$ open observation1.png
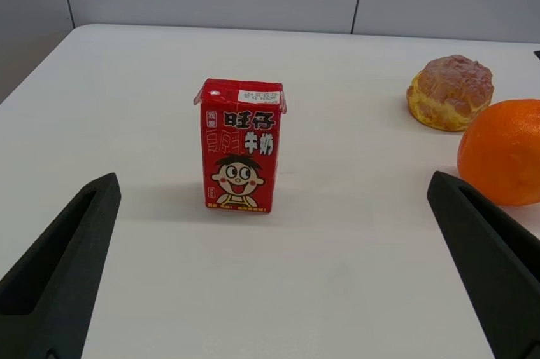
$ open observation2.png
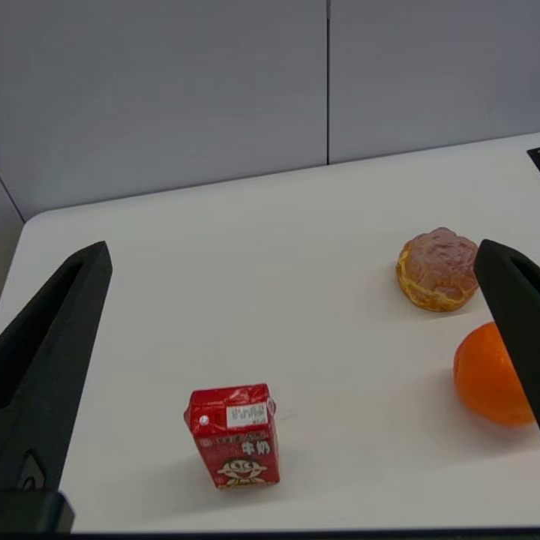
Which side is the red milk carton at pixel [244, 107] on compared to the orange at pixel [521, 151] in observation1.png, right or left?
left
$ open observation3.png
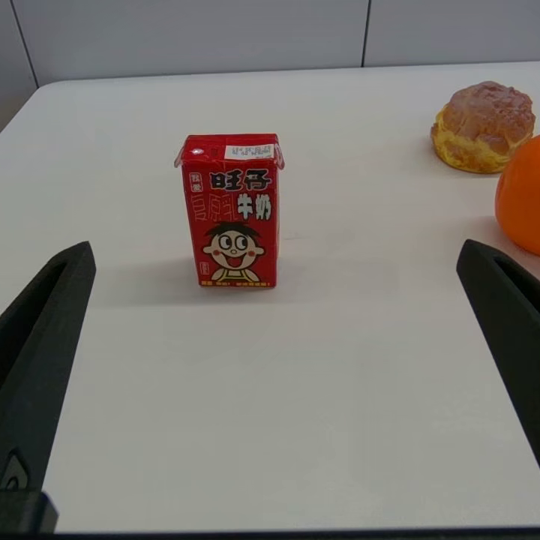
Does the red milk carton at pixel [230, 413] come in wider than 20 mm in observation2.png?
yes
